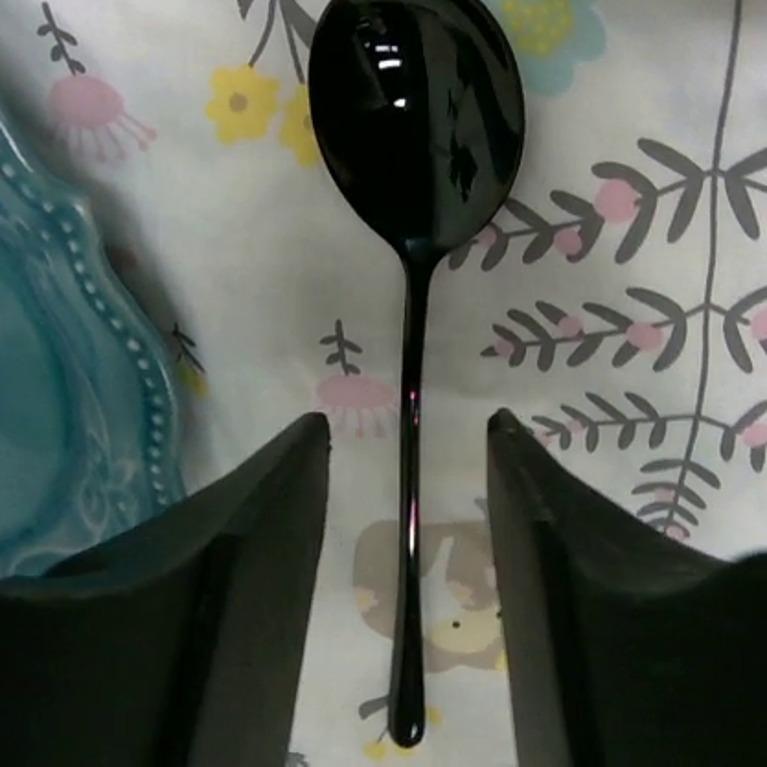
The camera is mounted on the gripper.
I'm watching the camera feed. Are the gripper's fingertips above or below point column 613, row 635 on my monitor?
above
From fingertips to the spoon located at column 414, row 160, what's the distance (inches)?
2.1
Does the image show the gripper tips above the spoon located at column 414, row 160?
no
